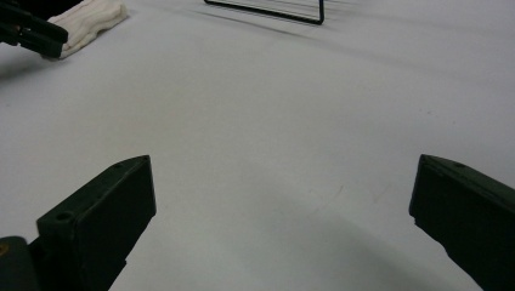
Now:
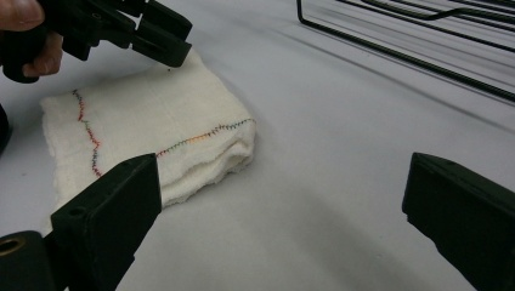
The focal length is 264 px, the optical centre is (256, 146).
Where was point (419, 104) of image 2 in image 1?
[260, 33]
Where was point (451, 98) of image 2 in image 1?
[279, 27]
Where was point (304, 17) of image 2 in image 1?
[209, 0]
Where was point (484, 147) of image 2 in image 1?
[286, 46]
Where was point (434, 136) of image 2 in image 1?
[262, 46]
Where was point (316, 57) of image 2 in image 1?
[209, 20]
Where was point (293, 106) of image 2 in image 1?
[186, 45]
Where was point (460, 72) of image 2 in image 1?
[290, 14]
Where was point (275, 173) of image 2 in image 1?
[165, 77]
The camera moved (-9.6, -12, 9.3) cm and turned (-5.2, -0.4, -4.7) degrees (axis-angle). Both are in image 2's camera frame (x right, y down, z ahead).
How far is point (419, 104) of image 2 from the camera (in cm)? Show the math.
In image 1: (260, 33)
Lens distortion: small
Without the rotation = (260, 33) rotated by (5.2, 0.4, 4.7) degrees = (273, 4)
Parallax in x = 273 - 419 = -146 px
Pixels from centre = 273 - 256 = 17 px
Depth = (focal length × move right - pixels from centre × move ahead) / parallax = (264 × (-9.6) - 17 × 9.3) / (-146) = (-2534.4 - 158.1) / (-146) = -2692.5 / (-146) = 18.4 cm
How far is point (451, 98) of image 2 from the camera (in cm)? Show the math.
In image 1: (279, 27)
Lens distortion: small
Without the rotation = (279, 27) rotated by (5.2, 0.4, 4.7) degrees = (293, -1)
Parallax in x = 293 - 451 = -158 px
Pixels from centre = 293 - 256 = 37 px
Depth = (focal length × move right - pixels from centre × move ahead) / parallax = (264 × (-9.6) - 37 × 9.3) / (-158) = (-2534.4 - 344.1) / (-158) = -2878.5 / (-158) = 18.2 cm
